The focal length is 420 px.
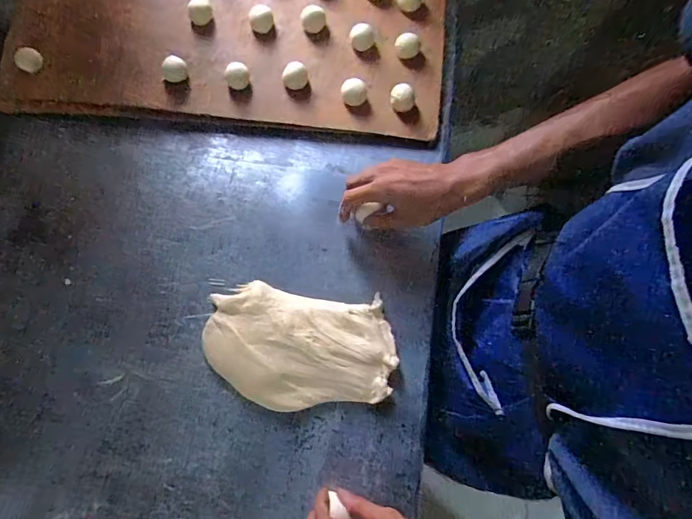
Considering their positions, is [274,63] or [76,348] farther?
[274,63]

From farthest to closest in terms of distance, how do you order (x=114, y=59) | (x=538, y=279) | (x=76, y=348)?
(x=114, y=59) → (x=76, y=348) → (x=538, y=279)

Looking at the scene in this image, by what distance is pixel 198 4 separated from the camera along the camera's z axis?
586mm

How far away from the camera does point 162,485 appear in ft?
1.51

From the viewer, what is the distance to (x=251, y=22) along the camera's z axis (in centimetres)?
59.9

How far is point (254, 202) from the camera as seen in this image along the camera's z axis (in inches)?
21.78

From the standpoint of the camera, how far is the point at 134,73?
58.2 centimetres

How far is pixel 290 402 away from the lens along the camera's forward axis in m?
0.49

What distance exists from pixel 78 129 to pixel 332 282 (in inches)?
16.27

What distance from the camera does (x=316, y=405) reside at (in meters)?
0.51

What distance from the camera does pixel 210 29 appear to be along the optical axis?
1.954 feet

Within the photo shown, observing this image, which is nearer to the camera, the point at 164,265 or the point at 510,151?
the point at 510,151

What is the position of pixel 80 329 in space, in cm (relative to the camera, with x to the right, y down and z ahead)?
(-33.0, 8.7, 49.5)

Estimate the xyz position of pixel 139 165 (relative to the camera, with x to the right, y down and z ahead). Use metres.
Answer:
(-0.280, -0.128, 0.550)

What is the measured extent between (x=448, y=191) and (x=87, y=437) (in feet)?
1.63

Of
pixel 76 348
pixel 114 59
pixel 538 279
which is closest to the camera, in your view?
pixel 538 279

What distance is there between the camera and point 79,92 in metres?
0.57

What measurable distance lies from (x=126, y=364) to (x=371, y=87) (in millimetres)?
489

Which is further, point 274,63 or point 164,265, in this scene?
point 274,63

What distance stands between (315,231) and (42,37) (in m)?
0.48

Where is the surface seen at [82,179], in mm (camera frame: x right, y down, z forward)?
(-351, -107, 533)

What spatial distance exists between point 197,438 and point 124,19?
1.897 feet

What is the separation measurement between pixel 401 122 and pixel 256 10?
26.4cm
